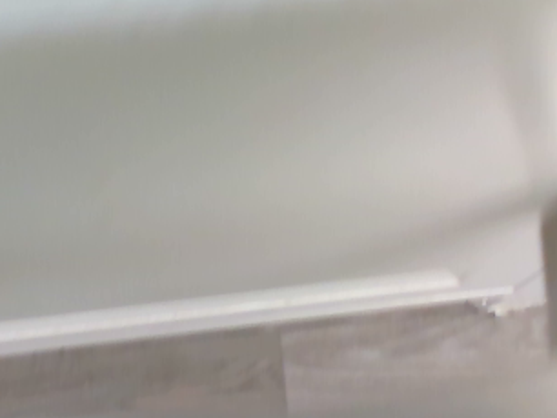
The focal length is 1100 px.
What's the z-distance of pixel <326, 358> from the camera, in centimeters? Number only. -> 93.1
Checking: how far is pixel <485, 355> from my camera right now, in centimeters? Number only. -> 94.2
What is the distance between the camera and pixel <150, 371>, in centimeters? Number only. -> 91.7
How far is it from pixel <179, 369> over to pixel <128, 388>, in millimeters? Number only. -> 44
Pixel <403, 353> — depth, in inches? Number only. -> 36.9
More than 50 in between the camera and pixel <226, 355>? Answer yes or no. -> no
